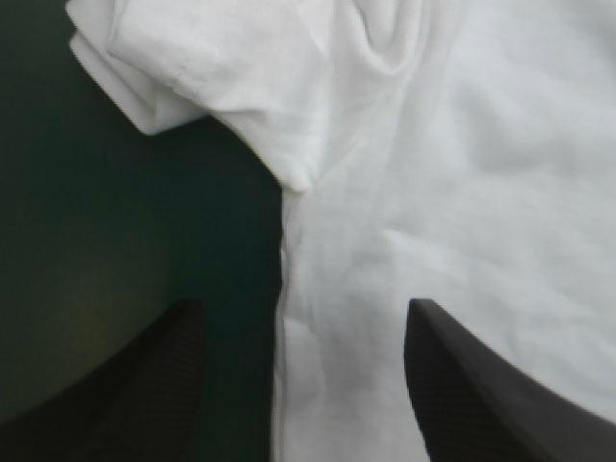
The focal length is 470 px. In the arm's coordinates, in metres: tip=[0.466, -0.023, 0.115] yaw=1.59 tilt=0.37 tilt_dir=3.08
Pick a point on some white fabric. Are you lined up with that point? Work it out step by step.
White fabric: pixel (435, 134)
Going straight down, the gripper lands at: (306, 311)
Error right in the picture: about 0.041 m
Error up in the picture: about 0.053 m
Picture right, in the arm's axes = (cos(yaw), sin(yaw)) = (cos(1.59), sin(1.59)) = (-0.019, 1.000)
Picture up, in the arm's axes = (-sin(yaw), cos(yaw)) = (-1.000, -0.019)
Move = error right * picture right + error up * picture up = 0.041 * (-0.019, 1.000) + 0.053 * (-1.000, -0.019) = (-0.054, 0.040) m
Target = tip + move = (0.466, -0.023) + (-0.054, 0.040) = (0.412, 0.017) m
Distance to move = sqrt((-0.054)^2 + 0.040^2) = 0.067 m
Lined up (within 0.02 m)? 0.067 >= 0.02, so no
